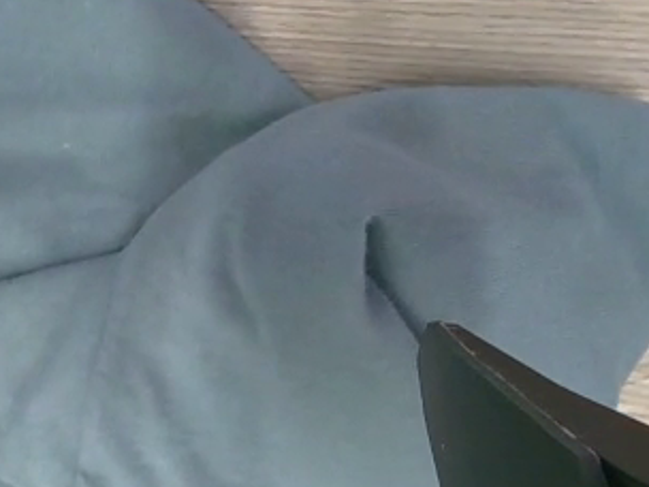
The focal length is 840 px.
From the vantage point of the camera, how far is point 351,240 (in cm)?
20.5

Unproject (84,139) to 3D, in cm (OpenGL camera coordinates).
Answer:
(-7.0, 3.0, -23.6)

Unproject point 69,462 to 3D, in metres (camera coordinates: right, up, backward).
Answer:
(-0.072, -0.062, -0.231)

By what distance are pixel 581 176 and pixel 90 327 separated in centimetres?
13.8

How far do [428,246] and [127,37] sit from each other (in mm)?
99

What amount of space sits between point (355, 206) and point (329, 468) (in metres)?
0.065

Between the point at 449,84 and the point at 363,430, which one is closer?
the point at 363,430

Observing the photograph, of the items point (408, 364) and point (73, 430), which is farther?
point (73, 430)

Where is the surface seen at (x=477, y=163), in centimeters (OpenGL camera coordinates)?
(3.9, 2.1, -22.3)

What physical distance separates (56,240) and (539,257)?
0.130m

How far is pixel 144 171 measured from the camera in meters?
0.231

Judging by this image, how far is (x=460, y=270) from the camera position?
21.2 cm

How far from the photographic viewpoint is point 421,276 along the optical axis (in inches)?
8.31

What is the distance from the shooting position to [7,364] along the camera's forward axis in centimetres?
23.7

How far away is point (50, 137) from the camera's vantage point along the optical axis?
23.8cm

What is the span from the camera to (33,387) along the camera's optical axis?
232mm

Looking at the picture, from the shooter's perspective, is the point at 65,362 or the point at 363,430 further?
the point at 65,362

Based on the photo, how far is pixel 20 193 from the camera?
0.233 meters

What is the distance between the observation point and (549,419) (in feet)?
0.335

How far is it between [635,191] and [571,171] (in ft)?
0.057

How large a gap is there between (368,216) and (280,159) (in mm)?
26
